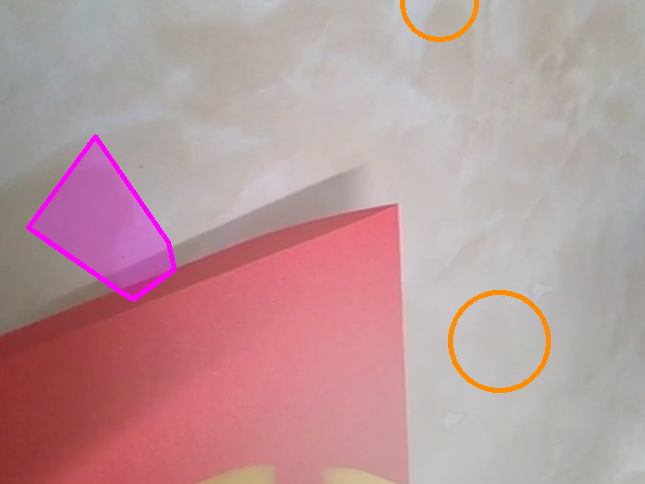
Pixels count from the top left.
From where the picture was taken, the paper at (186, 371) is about 10.7 cm away.
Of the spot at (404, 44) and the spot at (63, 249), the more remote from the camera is the spot at (404, 44).
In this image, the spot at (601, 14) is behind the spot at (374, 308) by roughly 7.2 cm.
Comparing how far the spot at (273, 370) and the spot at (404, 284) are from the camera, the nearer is the spot at (273, 370).
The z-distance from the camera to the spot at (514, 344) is 20.5 cm.
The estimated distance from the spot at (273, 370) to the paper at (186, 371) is 1.9 cm.
